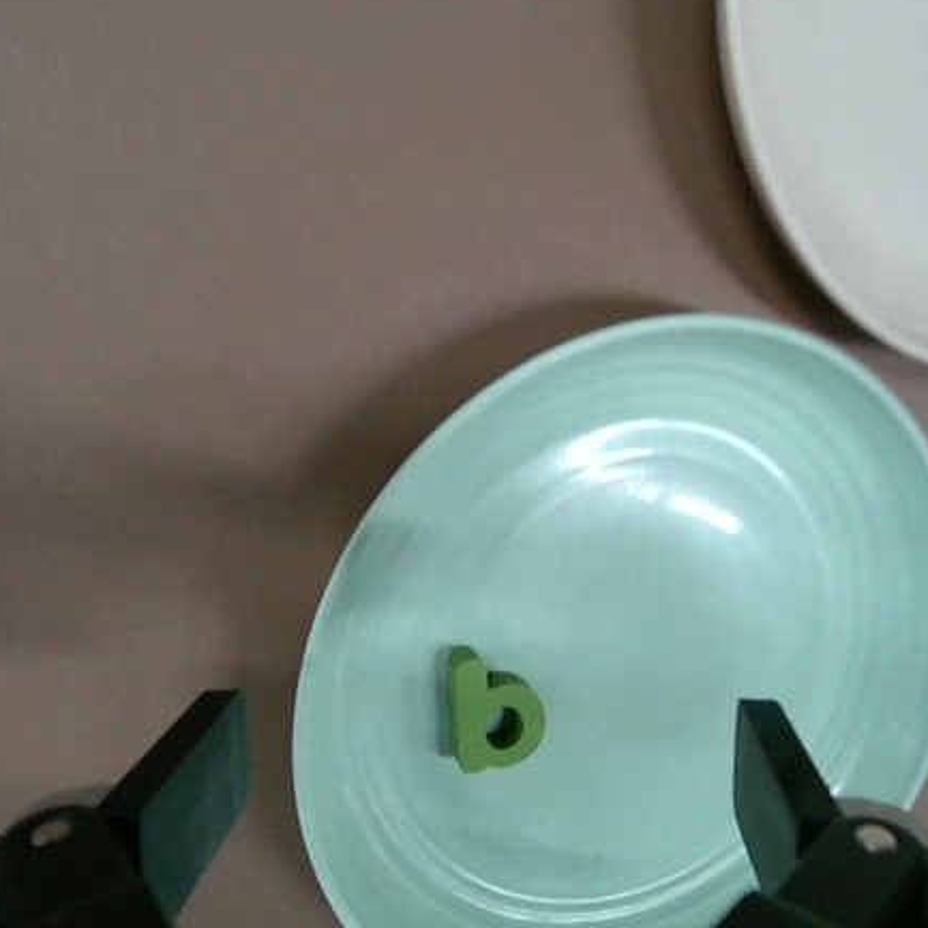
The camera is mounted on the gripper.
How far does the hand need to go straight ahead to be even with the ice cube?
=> ice cube not found
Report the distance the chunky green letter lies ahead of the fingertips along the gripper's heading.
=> 0.045 meters
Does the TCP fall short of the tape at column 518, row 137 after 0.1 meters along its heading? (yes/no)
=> no tape visible
